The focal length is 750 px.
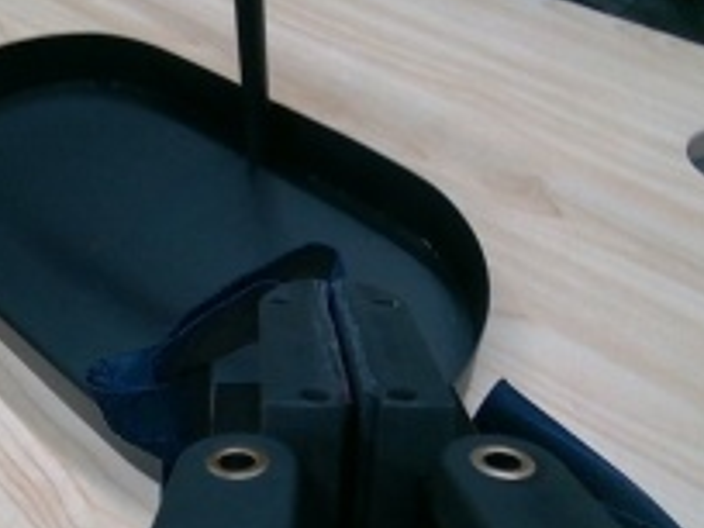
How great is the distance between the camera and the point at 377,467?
0.078m

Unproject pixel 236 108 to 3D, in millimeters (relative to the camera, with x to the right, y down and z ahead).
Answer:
(-55, -72, 352)

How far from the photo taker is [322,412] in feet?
0.255

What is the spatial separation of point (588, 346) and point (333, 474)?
0.742ft

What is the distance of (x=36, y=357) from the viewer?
242 mm

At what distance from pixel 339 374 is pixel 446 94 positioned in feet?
1.099

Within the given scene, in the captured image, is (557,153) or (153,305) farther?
(557,153)

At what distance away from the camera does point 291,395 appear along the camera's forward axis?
0.079 m

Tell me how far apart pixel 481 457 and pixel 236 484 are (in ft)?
0.080

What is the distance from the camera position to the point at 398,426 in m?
0.078

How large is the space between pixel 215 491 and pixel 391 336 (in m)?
0.034

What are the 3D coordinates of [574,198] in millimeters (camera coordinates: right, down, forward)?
(97, -28, 347)

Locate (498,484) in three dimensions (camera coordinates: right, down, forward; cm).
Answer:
(1.3, 2.0, 6.9)

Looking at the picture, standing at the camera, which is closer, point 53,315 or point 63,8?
point 53,315

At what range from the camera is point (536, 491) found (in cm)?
6.9

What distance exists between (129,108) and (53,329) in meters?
0.148

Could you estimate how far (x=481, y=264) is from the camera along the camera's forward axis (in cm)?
27.2

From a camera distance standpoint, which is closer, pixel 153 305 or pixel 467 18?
pixel 153 305

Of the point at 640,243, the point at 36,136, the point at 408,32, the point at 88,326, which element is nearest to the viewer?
the point at 88,326

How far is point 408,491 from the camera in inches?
3.12

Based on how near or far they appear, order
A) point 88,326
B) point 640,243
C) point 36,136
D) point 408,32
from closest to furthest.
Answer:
point 88,326 → point 640,243 → point 36,136 → point 408,32

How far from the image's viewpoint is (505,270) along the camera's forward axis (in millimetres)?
313
